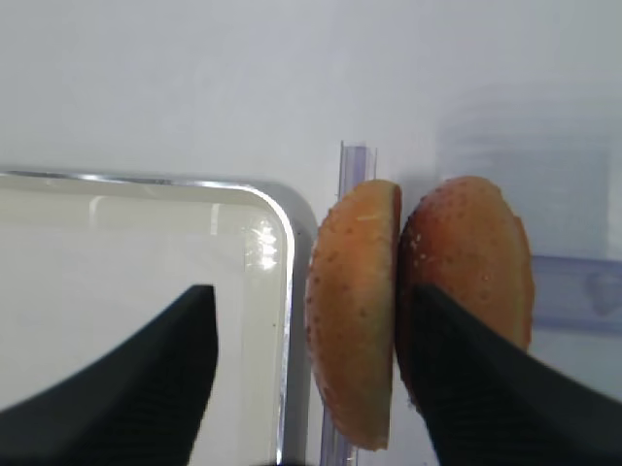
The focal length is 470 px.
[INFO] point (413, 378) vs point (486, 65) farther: point (486, 65)
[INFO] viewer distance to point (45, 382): 27.2 centimetres
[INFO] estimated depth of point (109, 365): 8.0 centimetres
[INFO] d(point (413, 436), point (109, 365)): 19.7 centimetres
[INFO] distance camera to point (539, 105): 22.1 centimetres
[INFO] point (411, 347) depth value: 11.1 centimetres
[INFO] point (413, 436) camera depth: 23.8 centimetres
